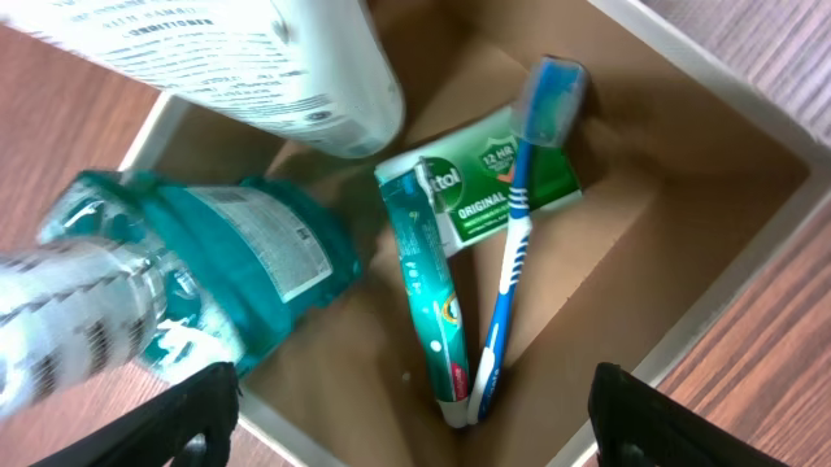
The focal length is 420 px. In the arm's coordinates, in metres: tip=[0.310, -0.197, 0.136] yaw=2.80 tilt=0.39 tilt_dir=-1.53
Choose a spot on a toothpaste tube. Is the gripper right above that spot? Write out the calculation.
Toothpaste tube: at (429, 299)
Where the gripper would land: (448, 286)
Error right in the picture ~ -0.009 m
Error up in the picture ~ -0.007 m
Picture right, in the arm's axes = (cos(yaw), sin(yaw)) = (cos(2.80), sin(2.80)) = (-0.942, 0.335)
Picture up, in the arm's axes = (-sin(yaw), cos(yaw)) = (-0.335, -0.942)
Move = error right * picture right + error up * picture up = -0.009 * (-0.942, 0.335) + (-0.007) * (-0.335, -0.942) = (0.011, 0.004) m
Goal = tip + move = (0.310, -0.197) + (0.011, 0.004) = (0.321, -0.193) m
Length of the move = sqrt(0.011**2 + 0.004**2) = 0.012 m
Lined up (within 0.02 m)? 0.012 < 0.02, so yes
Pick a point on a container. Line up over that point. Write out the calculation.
Container: at (649, 247)
Where the gripper would land: (448, 286)
Error right in the picture ~ 0.089 m
Error up in the picture ~ 0.021 m
Picture right, in the arm's axes = (cos(yaw), sin(yaw)) = (cos(2.80), sin(2.80)) = (-0.942, 0.335)
Picture up, in the arm's axes = (-sin(yaw), cos(yaw)) = (-0.335, -0.942)
Move = error right * picture right + error up * picture up = 0.089 * (-0.942, 0.335) + 0.021 * (-0.335, -0.942) = (-0.091, 0.010) m
Goal = tip + move = (0.310, -0.197) + (-0.091, 0.010) = (0.219, -0.187) m
Length of the move = sqrt((-0.091)**2 + 0.010**2) = 0.092 m
Lined up to begin with (within 0.02 m)? 0.092 >= 0.02, so no
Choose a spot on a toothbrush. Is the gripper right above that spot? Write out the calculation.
Toothbrush: at (513, 247)
Where the gripper would land: (448, 286)
Error right in the picture ~ 0.029 m
Error up in the picture ~ 0.019 m
Picture right, in the arm's axes = (cos(yaw), sin(yaw)) = (cos(2.80), sin(2.80)) = (-0.942, 0.335)
Picture up, in the arm's axes = (-sin(yaw), cos(yaw)) = (-0.335, -0.942)
Move = error right * picture right + error up * picture up = 0.029 * (-0.942, 0.335) + 0.019 * (-0.335, -0.942) = (-0.034, -0.008) m
Goal = tip + move = (0.310, -0.197) + (-0.034, -0.008) = (0.276, -0.205) m
Length of the move = sqrt((-0.034)**2 + (-0.008)**2) = 0.035 m
Lined up (within 0.02 m)? 0.035 >= 0.02, so no
